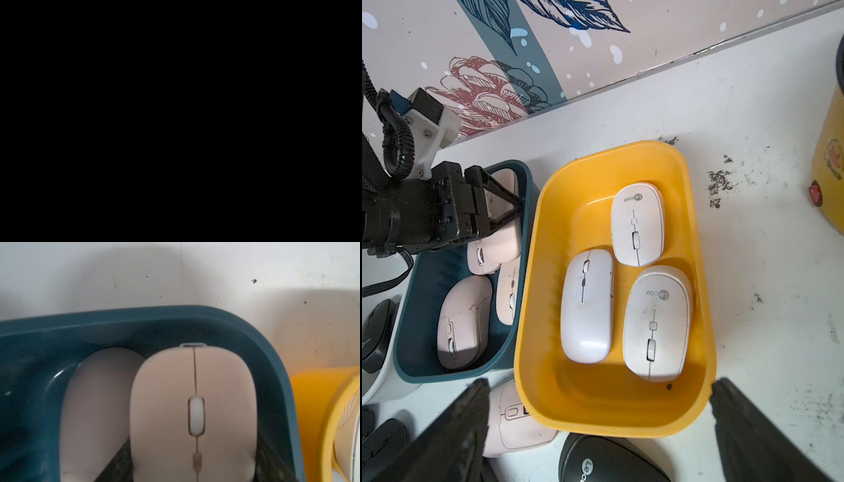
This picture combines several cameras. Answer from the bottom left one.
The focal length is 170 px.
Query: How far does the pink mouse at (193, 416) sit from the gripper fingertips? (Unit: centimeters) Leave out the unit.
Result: 3.3
